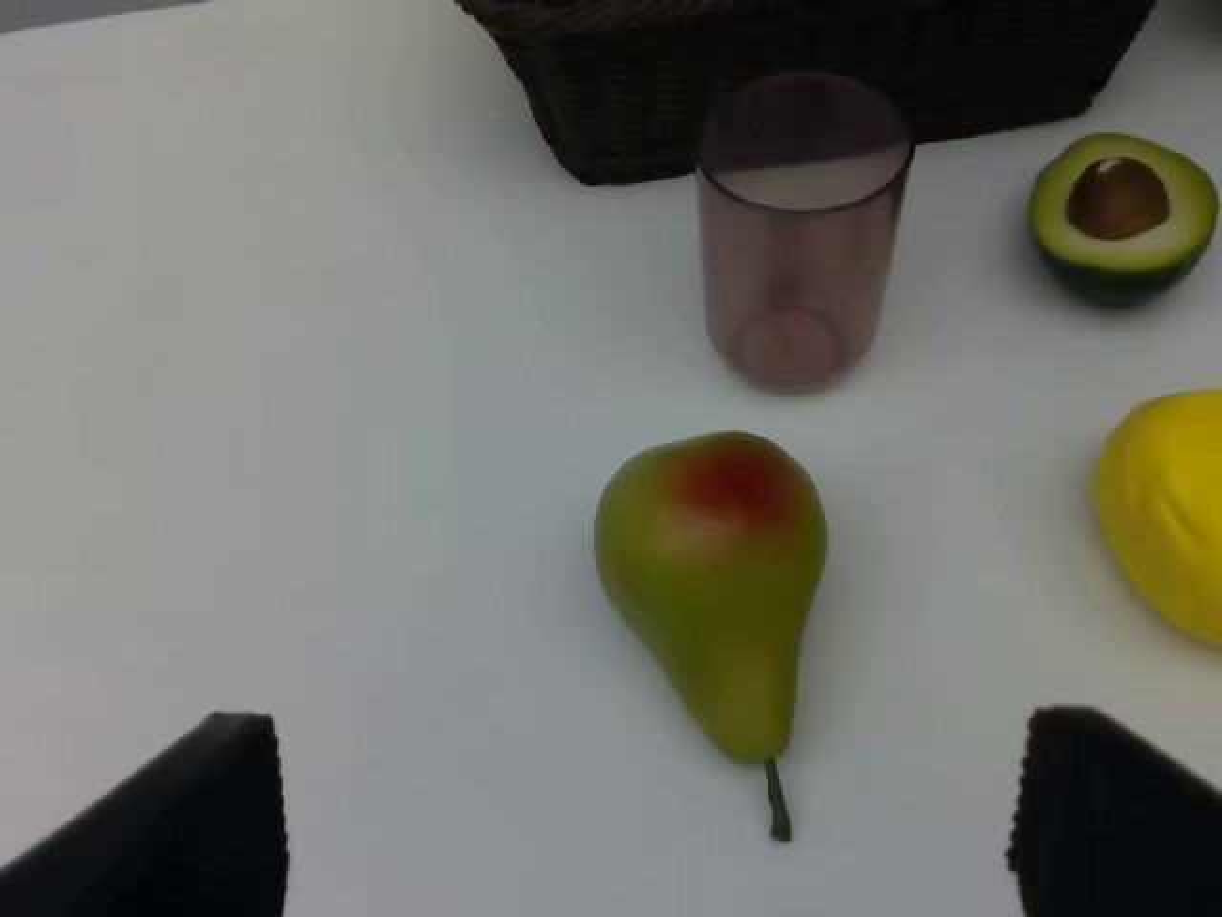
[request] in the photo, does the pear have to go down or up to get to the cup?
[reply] Up
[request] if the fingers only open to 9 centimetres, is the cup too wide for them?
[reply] No
